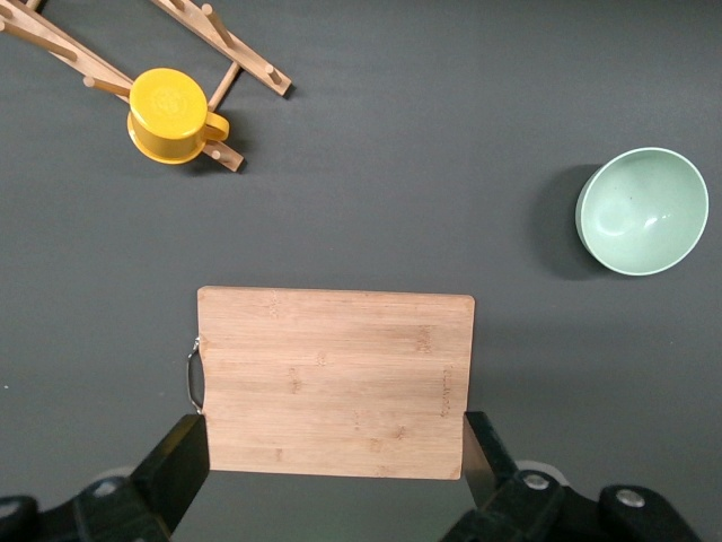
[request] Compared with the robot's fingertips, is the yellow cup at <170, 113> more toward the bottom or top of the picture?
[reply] top
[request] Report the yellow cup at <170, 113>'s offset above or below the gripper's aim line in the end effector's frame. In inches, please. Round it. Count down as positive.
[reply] -7
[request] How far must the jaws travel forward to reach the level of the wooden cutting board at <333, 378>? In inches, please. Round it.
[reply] 14
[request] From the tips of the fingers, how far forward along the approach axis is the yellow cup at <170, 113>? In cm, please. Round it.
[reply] 25
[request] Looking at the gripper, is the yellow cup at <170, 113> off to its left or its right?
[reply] left
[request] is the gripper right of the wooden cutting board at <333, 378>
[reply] yes
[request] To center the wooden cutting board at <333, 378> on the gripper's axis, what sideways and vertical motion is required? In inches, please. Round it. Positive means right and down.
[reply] [-1, 4]
